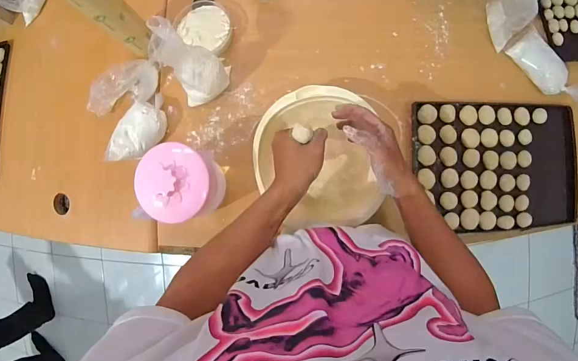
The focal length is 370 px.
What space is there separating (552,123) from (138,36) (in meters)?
0.82

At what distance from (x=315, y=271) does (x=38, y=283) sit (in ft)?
5.48

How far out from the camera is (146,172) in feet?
1.73

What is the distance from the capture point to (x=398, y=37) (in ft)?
2.15

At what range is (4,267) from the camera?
145.4 centimetres

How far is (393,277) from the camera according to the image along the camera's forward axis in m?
0.36

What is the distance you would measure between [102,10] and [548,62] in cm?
84.1

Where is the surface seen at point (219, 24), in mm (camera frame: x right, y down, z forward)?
(-133, -293, 658)

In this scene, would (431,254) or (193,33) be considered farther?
(193,33)

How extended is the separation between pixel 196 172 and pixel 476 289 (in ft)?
1.34

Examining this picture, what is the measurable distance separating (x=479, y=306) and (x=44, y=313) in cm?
170.9

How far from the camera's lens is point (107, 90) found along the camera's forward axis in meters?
0.67

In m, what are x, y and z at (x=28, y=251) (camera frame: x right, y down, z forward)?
(-1.244, 0.399, 1.468)

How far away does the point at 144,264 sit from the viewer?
146.1cm

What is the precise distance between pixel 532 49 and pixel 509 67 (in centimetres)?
7.0

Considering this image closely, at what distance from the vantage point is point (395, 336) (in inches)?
10.11

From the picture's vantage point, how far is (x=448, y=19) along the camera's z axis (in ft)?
2.11

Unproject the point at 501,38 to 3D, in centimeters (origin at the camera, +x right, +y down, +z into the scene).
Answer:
(42.6, -26.4, 61.5)

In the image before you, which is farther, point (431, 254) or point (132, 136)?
point (132, 136)

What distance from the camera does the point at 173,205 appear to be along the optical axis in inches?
20.66
